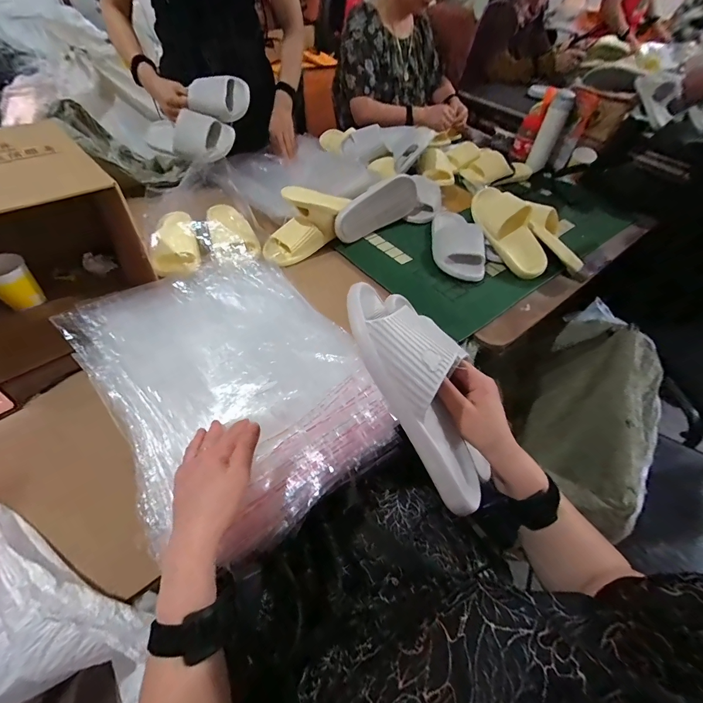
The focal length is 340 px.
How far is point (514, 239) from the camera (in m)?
0.76
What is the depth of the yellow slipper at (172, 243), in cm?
74.6
